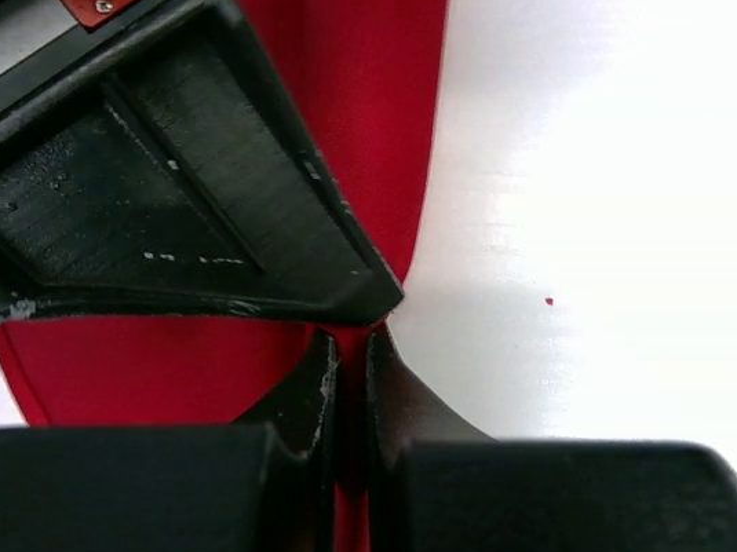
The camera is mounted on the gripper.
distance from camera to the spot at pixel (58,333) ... 7.6 in.
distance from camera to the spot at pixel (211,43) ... 3.8 in.
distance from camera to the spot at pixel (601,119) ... 5.6 in.
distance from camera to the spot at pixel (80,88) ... 3.4 in.
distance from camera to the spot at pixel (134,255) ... 4.1 in.
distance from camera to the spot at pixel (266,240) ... 4.5 in.
